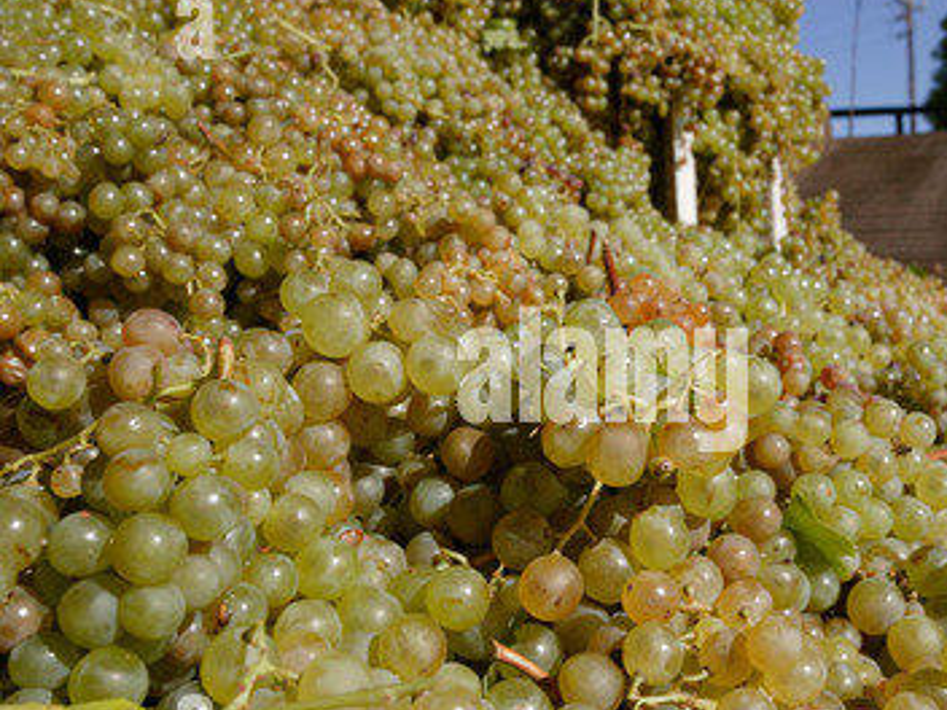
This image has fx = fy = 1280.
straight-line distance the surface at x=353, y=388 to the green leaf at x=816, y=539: 106 mm
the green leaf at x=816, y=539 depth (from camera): 282 mm
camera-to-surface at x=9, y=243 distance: 292 mm
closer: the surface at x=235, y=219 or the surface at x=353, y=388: the surface at x=353, y=388
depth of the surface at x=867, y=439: 306 mm
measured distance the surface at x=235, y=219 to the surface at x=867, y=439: 159 mm
